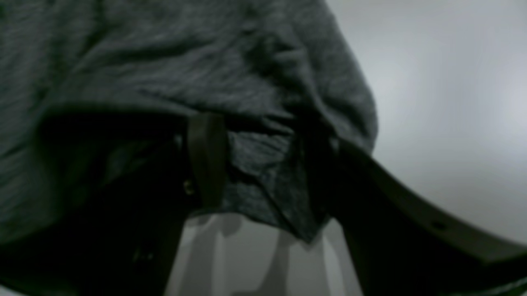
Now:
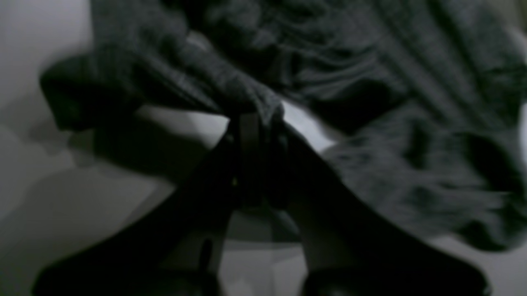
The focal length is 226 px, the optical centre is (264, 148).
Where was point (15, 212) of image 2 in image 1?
out of view
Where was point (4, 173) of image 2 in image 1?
out of view
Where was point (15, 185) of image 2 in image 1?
out of view
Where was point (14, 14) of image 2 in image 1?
out of view
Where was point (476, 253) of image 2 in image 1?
out of view
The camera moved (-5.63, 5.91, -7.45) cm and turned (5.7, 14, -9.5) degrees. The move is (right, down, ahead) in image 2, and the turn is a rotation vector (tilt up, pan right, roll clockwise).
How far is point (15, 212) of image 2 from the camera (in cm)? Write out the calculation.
Match in image 1: out of view, so can't triangulate
Depth by eye ≈ 11.7 cm
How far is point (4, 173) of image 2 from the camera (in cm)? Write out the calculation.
Match in image 1: out of view, so can't triangulate
Depth by eye ≈ 11.7 cm
